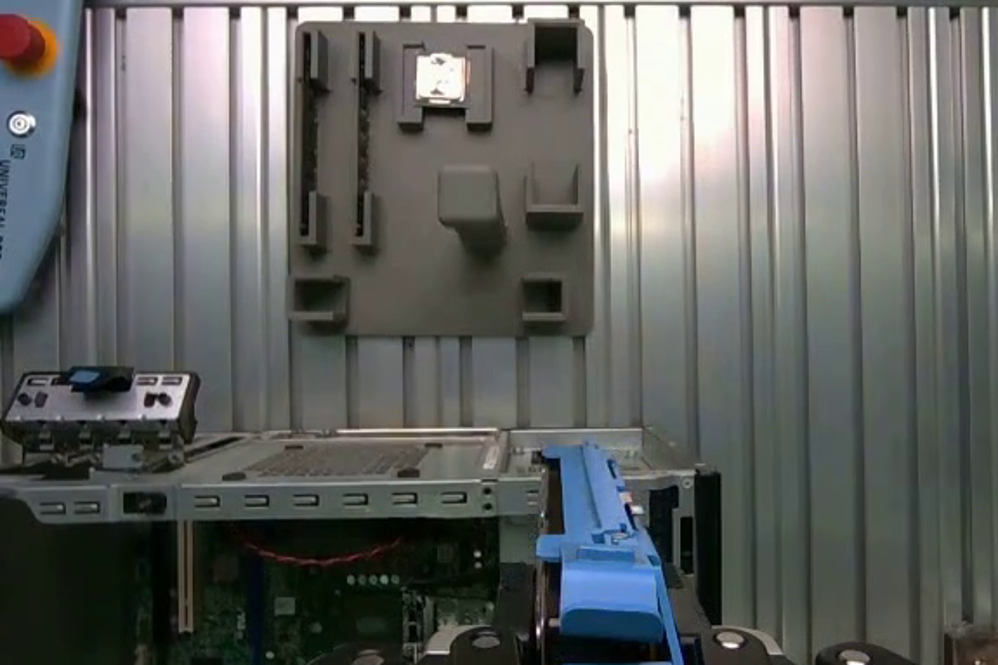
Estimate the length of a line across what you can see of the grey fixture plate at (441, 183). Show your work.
Real size ≈ 21.6 cm
Edges: (441, 25), (441, 335)
Size in the image = 335 - 25 = 310 px
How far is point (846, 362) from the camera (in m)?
0.492
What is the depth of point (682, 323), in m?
0.488
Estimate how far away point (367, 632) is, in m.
0.457
